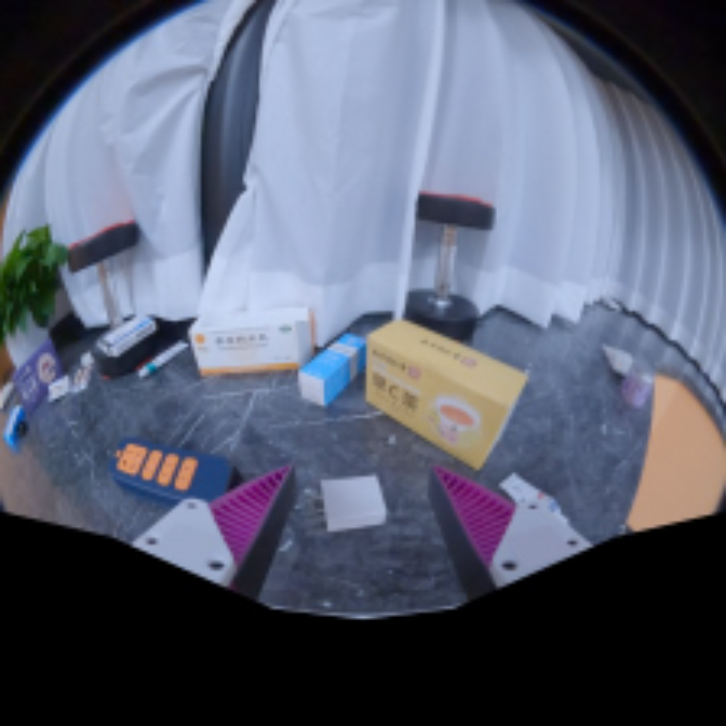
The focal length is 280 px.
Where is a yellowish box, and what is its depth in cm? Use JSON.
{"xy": [448, 390], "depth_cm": 26.6}
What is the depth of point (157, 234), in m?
0.339
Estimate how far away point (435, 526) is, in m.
0.225
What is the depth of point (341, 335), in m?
0.508
